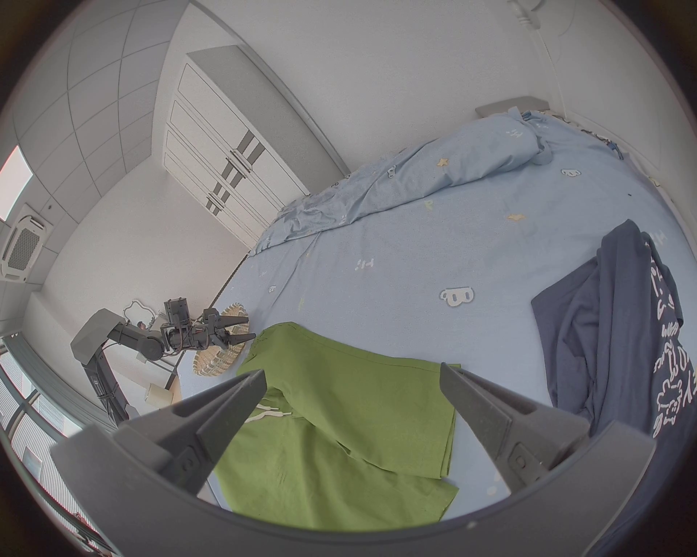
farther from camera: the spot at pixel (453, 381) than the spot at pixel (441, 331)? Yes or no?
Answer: No
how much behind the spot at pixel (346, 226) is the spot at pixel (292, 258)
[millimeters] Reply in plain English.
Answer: Roughly 107 millimeters farther from the camera.
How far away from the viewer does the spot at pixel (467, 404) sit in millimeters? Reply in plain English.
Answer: The spot at pixel (467, 404) sits about 62 millimeters away.
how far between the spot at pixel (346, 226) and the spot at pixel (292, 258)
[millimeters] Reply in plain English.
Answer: ~263 millimeters
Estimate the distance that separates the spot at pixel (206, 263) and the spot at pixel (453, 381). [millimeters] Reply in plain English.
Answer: Somewhere around 2968 millimeters.
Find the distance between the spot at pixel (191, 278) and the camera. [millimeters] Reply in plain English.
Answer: About 2170 millimeters.
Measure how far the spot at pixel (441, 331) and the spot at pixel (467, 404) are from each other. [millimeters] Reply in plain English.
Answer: ~198 millimeters
